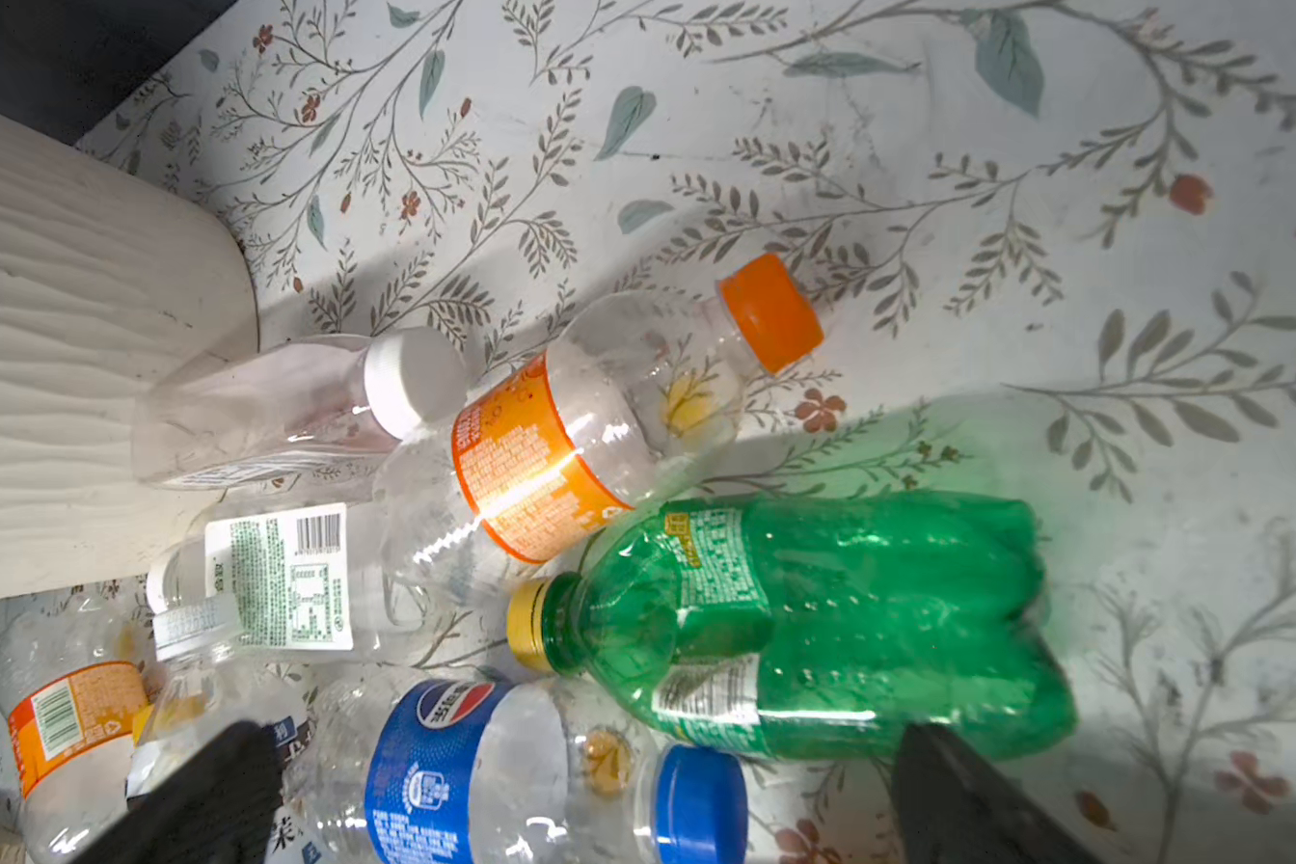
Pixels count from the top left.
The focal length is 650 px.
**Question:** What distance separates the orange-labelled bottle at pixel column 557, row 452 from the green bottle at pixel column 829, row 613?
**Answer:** 8.7 centimetres

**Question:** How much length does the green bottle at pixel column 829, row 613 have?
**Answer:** 14.4 centimetres

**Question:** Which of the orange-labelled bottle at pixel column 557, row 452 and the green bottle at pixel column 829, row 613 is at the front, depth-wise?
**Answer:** the green bottle

